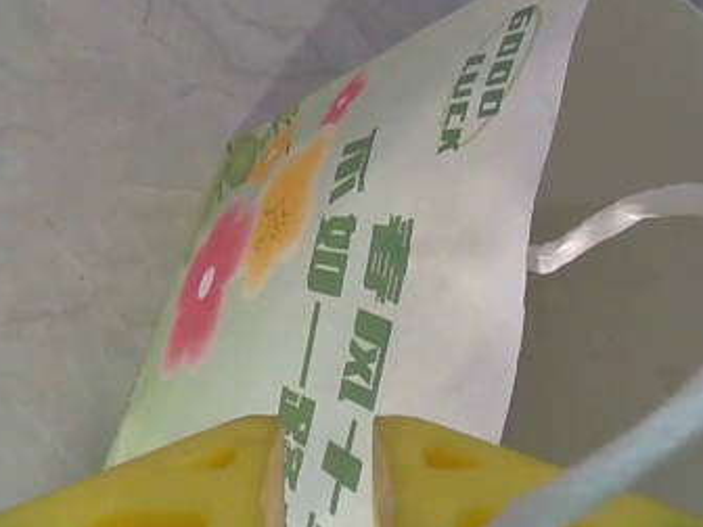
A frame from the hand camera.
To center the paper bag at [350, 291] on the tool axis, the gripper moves 0.01 m to the right and 0.04 m down.
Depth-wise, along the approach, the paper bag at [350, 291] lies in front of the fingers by 0.09 m.
